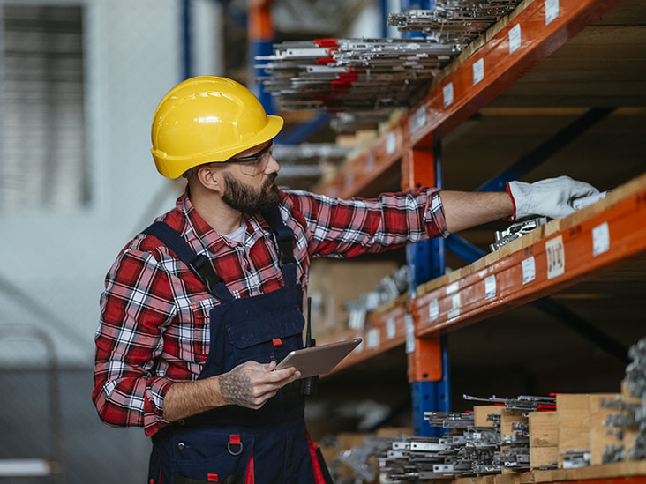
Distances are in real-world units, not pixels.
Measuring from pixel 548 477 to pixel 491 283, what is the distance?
0.66 meters

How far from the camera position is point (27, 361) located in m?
9.57

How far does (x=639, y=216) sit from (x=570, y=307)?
6.56 feet

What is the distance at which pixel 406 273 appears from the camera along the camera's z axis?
14.5ft

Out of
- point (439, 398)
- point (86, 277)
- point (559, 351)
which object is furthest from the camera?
point (86, 277)

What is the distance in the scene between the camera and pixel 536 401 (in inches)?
112

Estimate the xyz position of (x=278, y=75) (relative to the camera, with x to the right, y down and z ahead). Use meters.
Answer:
(-0.17, -0.63, 3.71)

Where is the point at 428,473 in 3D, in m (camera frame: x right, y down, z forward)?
(0.37, 0.82, 3.53)

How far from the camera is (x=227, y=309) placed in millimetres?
3236

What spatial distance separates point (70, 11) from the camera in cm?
1054

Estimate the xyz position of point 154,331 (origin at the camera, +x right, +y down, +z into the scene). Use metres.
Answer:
(-0.56, 0.30, 3.26)

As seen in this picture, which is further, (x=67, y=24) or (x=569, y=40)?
(x=67, y=24)

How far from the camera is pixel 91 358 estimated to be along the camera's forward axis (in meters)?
9.75

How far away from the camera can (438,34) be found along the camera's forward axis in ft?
11.0

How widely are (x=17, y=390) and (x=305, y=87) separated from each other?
21.5ft

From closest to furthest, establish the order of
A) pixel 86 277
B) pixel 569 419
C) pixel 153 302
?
pixel 569 419 → pixel 153 302 → pixel 86 277

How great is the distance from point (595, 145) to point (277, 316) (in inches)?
69.6

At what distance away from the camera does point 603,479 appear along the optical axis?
2.41 m

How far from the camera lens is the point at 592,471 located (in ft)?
8.01

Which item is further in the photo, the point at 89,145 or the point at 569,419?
the point at 89,145

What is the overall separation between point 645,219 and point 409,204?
59.2 inches

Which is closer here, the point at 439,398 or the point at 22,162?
the point at 439,398

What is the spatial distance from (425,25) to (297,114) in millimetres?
3012
